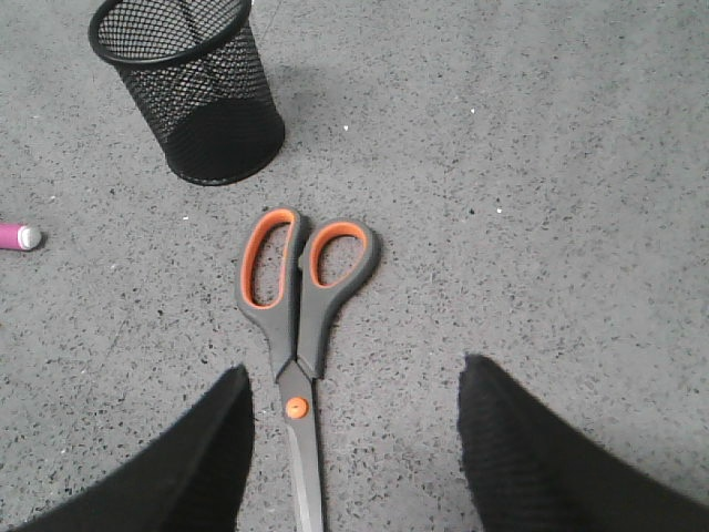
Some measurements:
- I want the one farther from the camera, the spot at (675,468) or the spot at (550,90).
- the spot at (550,90)
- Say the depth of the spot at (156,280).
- 316 mm
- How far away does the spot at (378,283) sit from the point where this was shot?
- 294 mm
